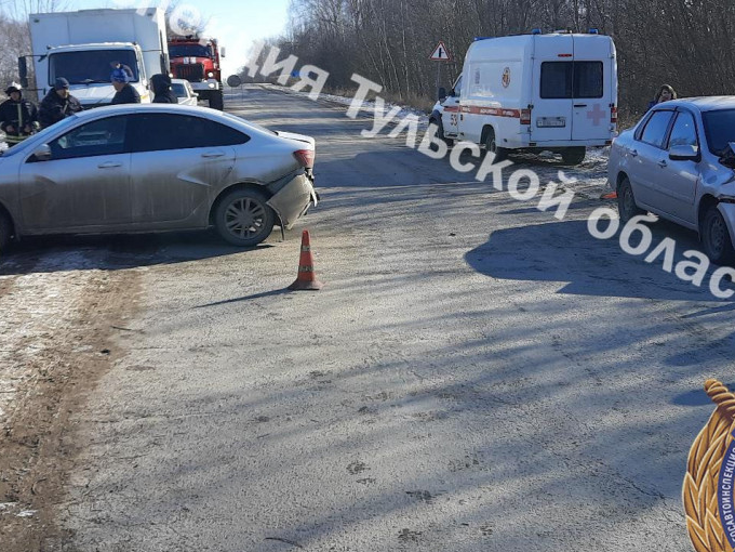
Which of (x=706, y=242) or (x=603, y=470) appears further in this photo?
(x=706, y=242)

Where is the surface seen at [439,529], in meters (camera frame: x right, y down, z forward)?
(0.31, 1.09, 3.86)

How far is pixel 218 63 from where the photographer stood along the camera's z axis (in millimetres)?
37768

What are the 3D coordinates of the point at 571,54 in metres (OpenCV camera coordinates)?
(3.84, -4.18, 16.54)

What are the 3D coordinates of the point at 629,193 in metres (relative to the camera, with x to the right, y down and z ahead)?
(3.44, -1.09, 11.64)

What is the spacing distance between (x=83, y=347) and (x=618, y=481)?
4.04 m

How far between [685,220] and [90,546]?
7.86 m

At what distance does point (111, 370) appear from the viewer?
603 cm

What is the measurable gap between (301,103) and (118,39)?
27.7m

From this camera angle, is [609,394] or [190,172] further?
[190,172]

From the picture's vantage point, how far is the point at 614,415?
5117 mm

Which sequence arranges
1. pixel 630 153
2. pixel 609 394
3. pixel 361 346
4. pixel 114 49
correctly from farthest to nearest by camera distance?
1. pixel 114 49
2. pixel 630 153
3. pixel 361 346
4. pixel 609 394

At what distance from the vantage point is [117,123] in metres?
9.67

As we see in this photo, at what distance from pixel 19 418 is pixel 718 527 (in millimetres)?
3788

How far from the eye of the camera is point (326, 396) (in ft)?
17.9

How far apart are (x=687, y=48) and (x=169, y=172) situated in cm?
1507

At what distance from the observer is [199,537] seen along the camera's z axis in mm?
3816

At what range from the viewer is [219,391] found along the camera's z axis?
18.3 ft

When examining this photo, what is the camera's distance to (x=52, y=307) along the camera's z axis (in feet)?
25.1

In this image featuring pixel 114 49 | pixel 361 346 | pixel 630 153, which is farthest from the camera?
pixel 114 49

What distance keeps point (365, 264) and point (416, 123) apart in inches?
898

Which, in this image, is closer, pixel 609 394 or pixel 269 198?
pixel 609 394

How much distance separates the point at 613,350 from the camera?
20.8ft
